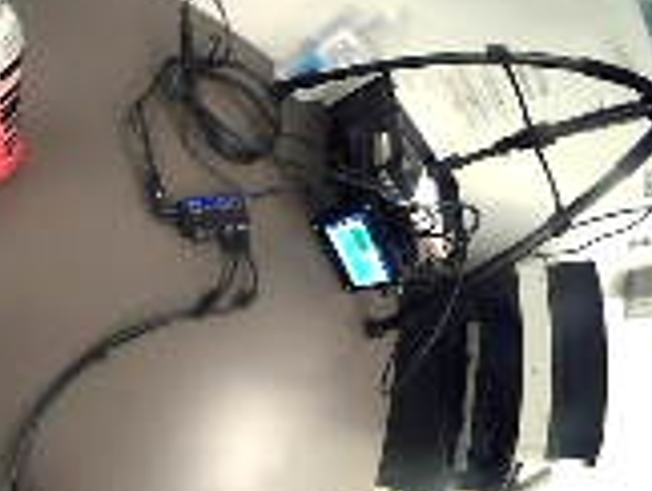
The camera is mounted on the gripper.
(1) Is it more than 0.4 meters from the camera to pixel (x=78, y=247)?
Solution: No
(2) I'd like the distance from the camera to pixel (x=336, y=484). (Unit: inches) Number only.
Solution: 14.5
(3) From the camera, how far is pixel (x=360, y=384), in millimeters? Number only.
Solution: 457
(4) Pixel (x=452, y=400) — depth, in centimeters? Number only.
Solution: 68.0
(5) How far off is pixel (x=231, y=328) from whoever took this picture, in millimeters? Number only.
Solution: 308
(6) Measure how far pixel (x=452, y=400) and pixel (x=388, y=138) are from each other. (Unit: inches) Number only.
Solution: 23.3
